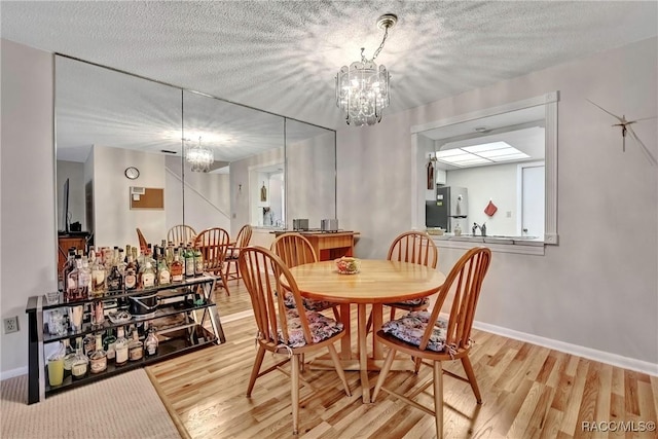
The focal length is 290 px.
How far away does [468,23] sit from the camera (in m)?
1.82

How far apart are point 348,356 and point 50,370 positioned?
6.17 ft

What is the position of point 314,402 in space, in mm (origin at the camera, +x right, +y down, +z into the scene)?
(-85, 1049, 1686)

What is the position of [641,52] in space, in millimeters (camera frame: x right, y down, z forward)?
(2146, -1146, 2023)

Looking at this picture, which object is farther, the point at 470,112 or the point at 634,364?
the point at 470,112

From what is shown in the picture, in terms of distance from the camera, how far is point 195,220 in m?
2.93

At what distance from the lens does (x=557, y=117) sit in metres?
2.36

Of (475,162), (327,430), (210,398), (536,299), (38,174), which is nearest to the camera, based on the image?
(327,430)

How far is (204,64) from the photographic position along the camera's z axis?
232 cm

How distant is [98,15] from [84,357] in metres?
2.15

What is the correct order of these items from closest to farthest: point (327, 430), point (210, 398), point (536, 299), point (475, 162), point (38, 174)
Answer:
point (327, 430) → point (210, 398) → point (38, 174) → point (536, 299) → point (475, 162)

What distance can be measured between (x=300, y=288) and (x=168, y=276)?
1341 mm

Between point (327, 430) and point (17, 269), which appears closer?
point (327, 430)

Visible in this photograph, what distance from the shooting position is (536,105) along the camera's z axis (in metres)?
2.47

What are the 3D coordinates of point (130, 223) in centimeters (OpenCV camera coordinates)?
(-173, 4, 255)

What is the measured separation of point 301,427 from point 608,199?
2.57m

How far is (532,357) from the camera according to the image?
2.22 metres

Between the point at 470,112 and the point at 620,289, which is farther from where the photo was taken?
the point at 470,112

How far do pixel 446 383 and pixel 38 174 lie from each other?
3.13m

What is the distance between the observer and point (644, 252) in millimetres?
2029

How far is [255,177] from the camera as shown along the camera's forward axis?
11.5 ft

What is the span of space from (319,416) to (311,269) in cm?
89

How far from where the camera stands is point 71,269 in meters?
2.02
